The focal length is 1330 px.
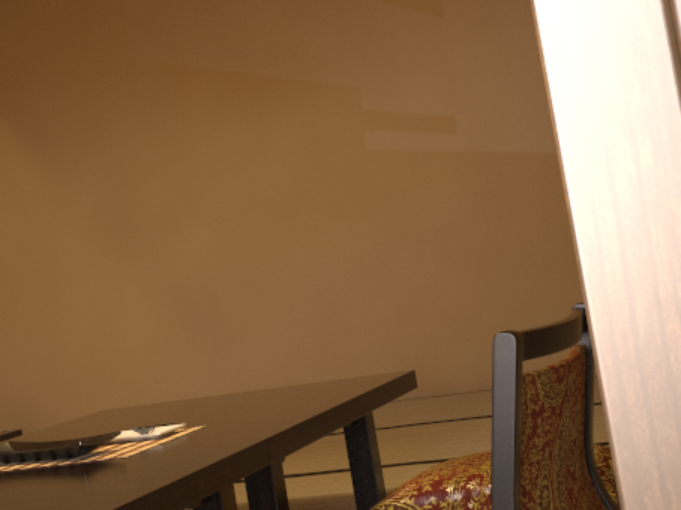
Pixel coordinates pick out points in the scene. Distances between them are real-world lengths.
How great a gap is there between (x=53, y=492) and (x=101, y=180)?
15.5ft

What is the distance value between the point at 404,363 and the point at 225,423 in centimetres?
343

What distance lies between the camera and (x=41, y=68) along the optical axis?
275 inches

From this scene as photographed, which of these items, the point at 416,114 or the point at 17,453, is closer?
the point at 17,453

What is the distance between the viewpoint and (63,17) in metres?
6.94

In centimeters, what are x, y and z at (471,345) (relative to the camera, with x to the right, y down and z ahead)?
(61, 42, 634)

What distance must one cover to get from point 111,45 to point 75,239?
104 cm

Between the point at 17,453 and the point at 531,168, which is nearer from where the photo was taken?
the point at 17,453

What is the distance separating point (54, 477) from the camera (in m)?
2.54

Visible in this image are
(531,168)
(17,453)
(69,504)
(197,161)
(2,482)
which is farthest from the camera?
(197,161)

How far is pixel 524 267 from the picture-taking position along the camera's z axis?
6.25 m

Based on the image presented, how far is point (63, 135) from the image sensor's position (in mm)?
6970

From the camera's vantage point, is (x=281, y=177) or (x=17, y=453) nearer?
(x=17, y=453)

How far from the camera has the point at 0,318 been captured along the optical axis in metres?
7.13

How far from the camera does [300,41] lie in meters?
6.54

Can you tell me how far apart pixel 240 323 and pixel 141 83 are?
1.35 meters

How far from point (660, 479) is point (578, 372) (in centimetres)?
184

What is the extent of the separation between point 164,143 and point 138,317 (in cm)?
91

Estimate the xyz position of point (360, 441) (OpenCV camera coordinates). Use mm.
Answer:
(52, 501, 3613)

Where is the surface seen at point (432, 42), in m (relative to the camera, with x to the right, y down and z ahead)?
(0.44, -1.01, 6.34)

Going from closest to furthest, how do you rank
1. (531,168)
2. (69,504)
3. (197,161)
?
1. (69,504)
2. (531,168)
3. (197,161)

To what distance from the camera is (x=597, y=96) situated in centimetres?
26

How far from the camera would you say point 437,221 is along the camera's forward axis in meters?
6.37
